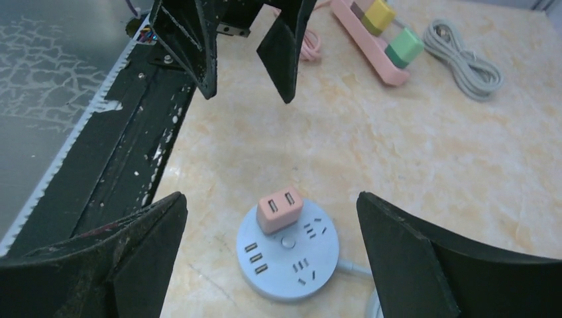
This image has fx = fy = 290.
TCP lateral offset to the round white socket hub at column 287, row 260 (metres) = 0.011 right
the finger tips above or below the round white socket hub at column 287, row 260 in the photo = above
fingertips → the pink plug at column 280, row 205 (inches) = 4.8
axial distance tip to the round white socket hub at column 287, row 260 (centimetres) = 2.9
